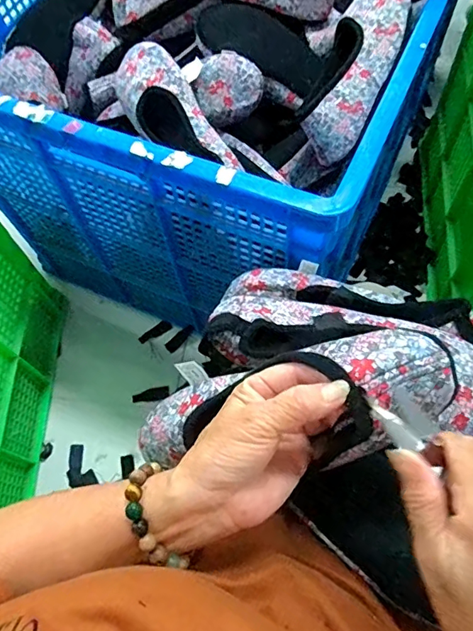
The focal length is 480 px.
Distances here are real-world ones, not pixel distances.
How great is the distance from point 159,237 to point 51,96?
1.000 ft

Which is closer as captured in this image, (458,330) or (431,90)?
(458,330)

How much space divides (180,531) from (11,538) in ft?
0.38

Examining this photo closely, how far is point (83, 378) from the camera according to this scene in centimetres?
101.8

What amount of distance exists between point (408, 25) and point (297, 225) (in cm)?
33.2

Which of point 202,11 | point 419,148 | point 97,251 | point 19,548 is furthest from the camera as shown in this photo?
point 419,148

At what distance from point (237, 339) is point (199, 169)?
0.771 ft

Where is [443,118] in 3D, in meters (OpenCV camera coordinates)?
(0.473, -0.448, 1.086)

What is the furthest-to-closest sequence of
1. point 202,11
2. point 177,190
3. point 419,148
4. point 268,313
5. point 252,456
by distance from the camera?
1. point 419,148
2. point 202,11
3. point 177,190
4. point 268,313
5. point 252,456

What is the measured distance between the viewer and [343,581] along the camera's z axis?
0.34 meters

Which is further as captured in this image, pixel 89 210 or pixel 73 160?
pixel 89 210

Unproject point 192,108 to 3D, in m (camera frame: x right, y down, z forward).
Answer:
(-0.057, -0.266, 0.623)

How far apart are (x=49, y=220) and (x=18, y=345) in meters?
0.23

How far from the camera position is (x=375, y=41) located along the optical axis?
2.057ft

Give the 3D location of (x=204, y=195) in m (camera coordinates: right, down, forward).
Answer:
(-0.040, -0.148, 0.596)

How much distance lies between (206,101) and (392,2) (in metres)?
0.28

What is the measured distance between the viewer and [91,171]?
661mm

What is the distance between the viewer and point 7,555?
301 millimetres

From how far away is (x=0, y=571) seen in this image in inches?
11.61

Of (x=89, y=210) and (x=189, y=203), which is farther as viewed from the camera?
(x=89, y=210)

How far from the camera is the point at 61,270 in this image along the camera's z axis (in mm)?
1027

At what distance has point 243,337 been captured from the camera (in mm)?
387

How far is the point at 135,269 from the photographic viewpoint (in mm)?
891
